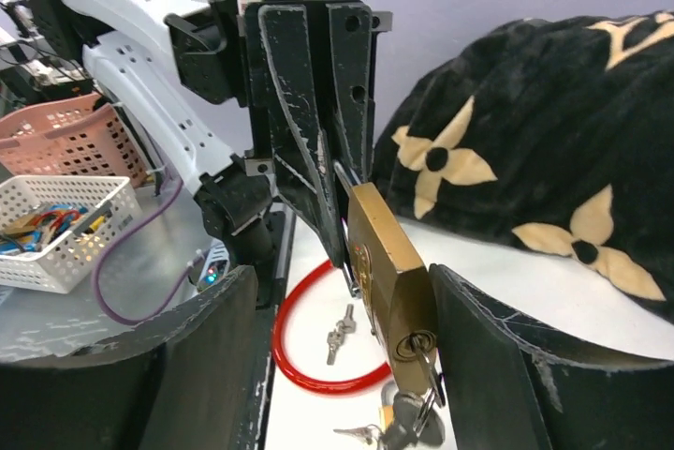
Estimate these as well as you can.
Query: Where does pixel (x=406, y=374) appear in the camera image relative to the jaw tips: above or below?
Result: In the camera image, pixel (x=406, y=374) is below the jaw tips.
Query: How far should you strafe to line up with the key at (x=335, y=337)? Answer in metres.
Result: Probably 0.010 metres left.
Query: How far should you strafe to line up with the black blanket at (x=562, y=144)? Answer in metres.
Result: Probably 0.220 metres right.
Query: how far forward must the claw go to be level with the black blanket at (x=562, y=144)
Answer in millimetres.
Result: Something like 241 millimetres.
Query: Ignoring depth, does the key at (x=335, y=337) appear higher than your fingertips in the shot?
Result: No.
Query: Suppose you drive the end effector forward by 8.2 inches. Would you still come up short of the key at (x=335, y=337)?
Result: no
